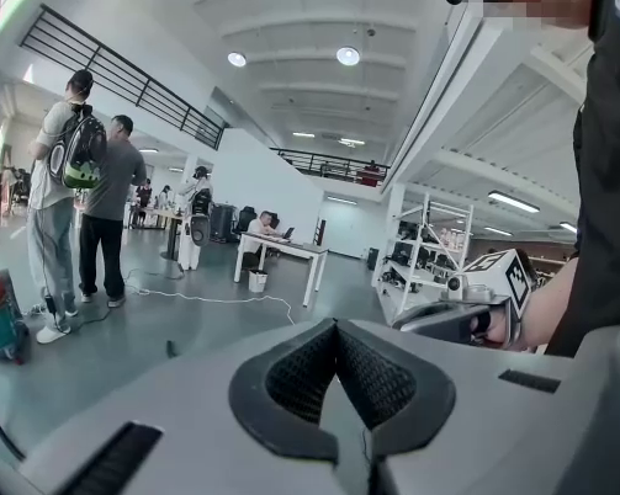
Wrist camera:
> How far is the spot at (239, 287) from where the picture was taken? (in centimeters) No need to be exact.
It's about 261 cm away.
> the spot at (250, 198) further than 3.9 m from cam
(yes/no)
yes
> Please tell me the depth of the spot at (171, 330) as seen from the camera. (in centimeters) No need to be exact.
Depth: 136 cm.
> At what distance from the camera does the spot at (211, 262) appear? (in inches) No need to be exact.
Around 130 in.
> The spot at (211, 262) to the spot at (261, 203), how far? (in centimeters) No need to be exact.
Around 264 cm, point to point.
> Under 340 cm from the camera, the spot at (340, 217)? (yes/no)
no
